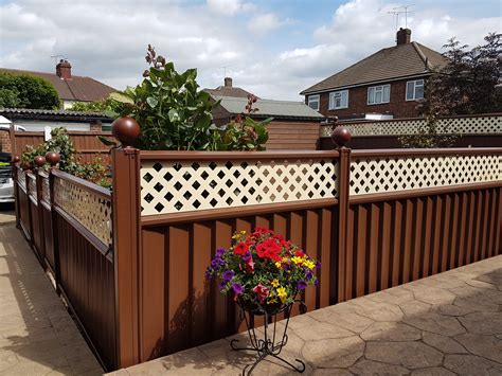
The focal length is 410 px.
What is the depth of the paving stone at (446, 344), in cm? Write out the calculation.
Endpoints: (421, 339), (465, 348)
Physical size: about 29.5 cm
Size in pixels = sqrt((465 - 421)^2 + (348 - 339)^2) = 45 px
Depth = focal length * physical size / size in pixels = 410 * 29.5 / 45 = 268.8 cm
